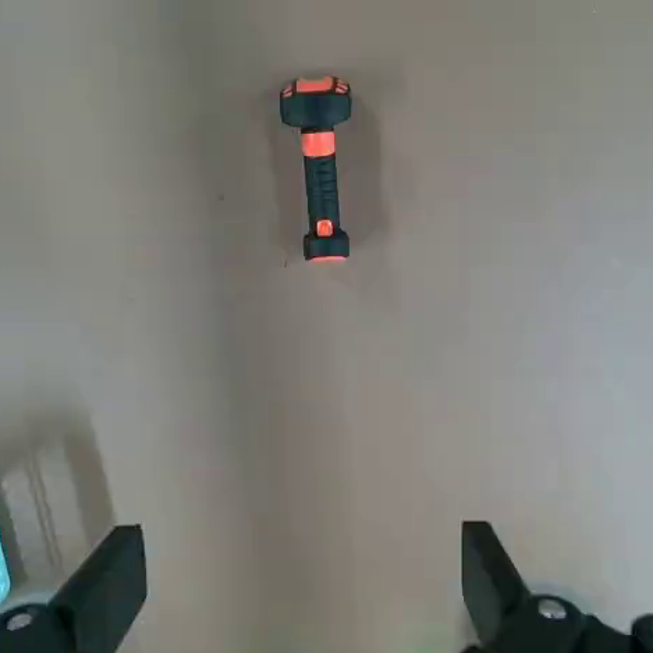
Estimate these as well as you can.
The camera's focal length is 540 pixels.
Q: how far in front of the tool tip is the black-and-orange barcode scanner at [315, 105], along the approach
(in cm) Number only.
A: 36.9
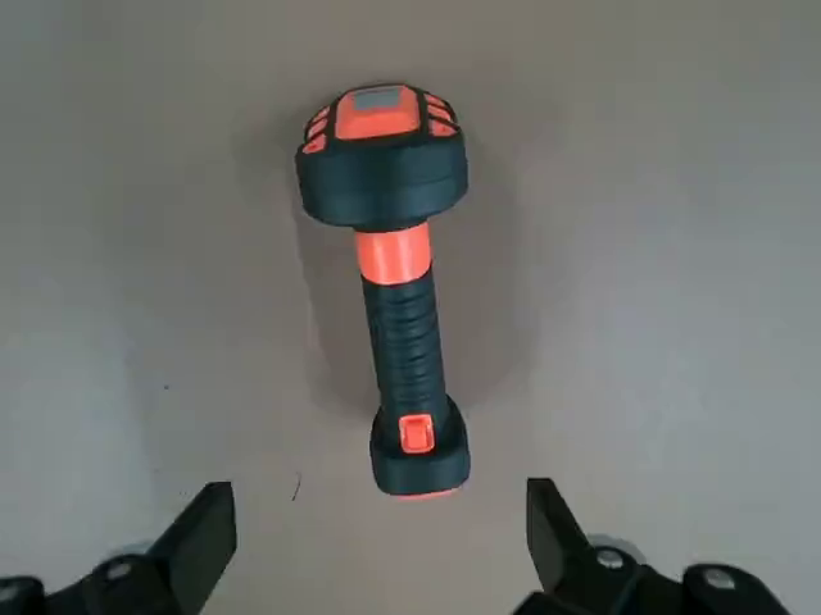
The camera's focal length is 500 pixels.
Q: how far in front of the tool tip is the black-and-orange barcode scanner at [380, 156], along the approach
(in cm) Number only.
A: 3.9
